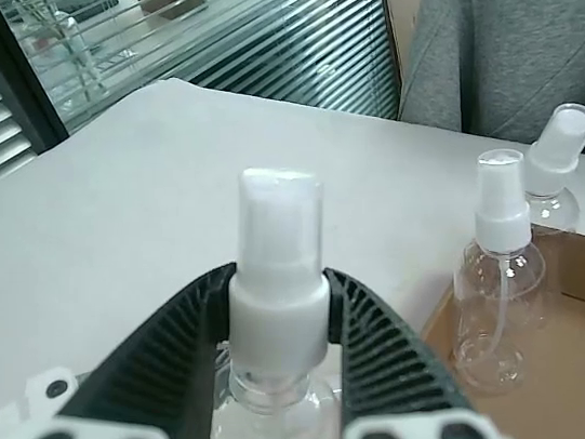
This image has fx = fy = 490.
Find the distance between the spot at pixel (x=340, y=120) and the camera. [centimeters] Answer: 60 centimeters
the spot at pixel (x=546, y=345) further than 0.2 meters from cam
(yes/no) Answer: yes
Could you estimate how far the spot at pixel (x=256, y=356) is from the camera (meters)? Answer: 0.13 meters
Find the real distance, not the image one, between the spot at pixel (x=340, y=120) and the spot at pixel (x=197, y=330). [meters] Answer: 0.52 meters
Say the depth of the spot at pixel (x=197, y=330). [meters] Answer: 0.11 meters
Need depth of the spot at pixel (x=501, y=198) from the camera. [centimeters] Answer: 23 centimeters
